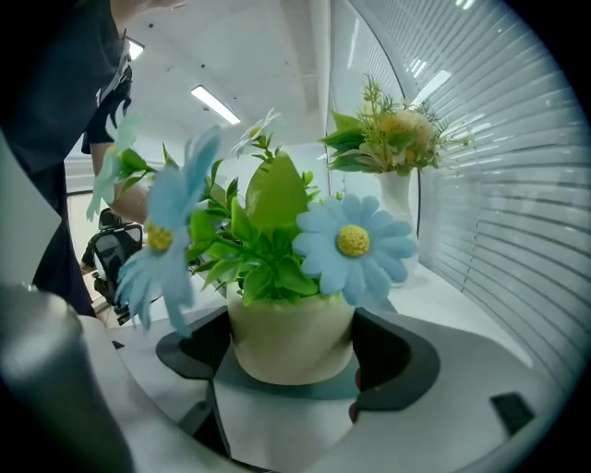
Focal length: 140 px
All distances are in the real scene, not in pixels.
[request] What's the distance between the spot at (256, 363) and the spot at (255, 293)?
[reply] About 0.056 meters.
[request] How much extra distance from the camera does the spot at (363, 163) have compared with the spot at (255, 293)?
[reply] About 0.141 meters.
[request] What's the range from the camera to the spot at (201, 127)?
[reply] About 2.228 meters.
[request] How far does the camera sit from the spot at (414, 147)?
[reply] About 0.129 meters.
